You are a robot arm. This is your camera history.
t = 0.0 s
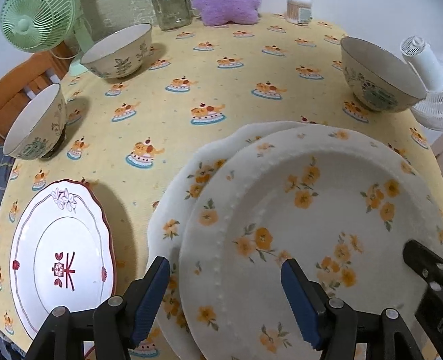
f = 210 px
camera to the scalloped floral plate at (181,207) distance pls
approximately 136 mm

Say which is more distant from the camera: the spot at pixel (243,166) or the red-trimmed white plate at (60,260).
the red-trimmed white plate at (60,260)

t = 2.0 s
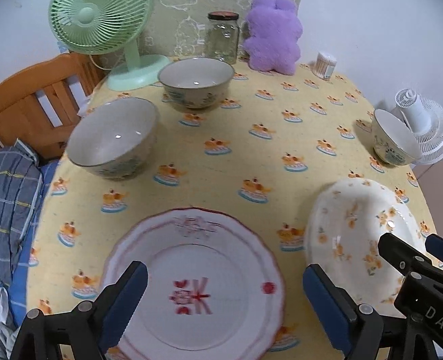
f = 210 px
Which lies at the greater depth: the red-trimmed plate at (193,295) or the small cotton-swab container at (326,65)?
the small cotton-swab container

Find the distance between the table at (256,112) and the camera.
approximately 358 mm

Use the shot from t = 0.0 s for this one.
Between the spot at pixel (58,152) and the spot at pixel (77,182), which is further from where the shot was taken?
the spot at pixel (58,152)

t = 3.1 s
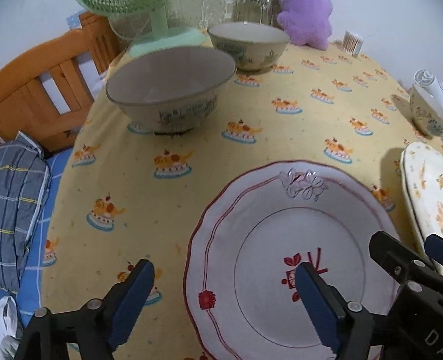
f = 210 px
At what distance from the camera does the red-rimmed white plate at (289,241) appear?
approximately 152 mm

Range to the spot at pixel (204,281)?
approximately 116 mm

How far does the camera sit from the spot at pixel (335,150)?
approximately 214 mm

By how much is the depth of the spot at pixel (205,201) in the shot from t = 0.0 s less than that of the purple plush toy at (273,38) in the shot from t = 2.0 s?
269 mm

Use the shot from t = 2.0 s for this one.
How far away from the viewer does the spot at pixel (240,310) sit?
approximately 176 mm

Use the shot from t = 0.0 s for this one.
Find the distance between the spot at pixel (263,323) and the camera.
approximately 101 mm

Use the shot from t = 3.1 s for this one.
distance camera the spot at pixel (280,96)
approximately 265 mm

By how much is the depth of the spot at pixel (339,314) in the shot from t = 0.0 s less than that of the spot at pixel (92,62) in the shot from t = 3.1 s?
387 mm

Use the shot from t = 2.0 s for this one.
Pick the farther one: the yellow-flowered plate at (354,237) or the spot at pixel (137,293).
the yellow-flowered plate at (354,237)

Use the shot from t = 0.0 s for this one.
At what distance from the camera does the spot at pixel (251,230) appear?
approximately 129 mm

